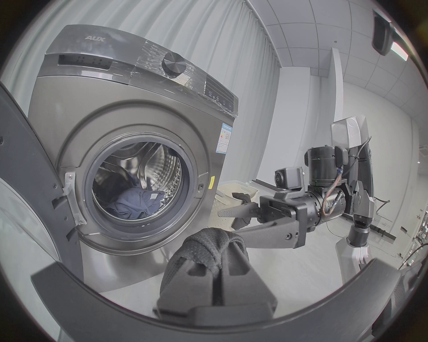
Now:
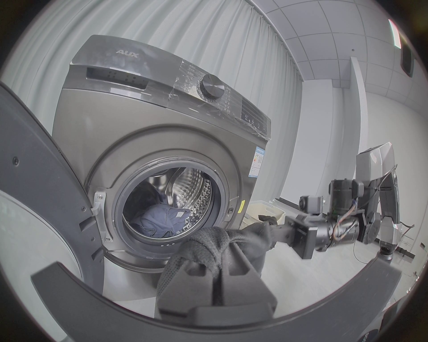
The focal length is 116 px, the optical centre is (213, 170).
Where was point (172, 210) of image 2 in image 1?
[147, 193]
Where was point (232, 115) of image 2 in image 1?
[195, 90]
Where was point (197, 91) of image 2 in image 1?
[159, 68]
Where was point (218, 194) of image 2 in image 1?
[186, 170]
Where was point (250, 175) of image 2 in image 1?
[217, 151]
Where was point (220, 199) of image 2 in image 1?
[189, 175]
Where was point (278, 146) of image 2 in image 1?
[253, 129]
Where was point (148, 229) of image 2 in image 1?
[122, 212]
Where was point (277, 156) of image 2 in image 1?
[252, 139]
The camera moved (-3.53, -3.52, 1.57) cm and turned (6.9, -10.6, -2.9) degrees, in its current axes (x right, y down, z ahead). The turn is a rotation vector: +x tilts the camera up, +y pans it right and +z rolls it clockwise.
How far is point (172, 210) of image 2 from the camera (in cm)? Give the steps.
In image 1: (147, 193)
Lens distortion: too large to triangulate
Estimated depth ≈ 54.6 cm
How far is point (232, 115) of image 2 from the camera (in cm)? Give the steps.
In image 1: (195, 90)
Lens distortion: too large to triangulate
Estimated depth ≈ 28.1 cm
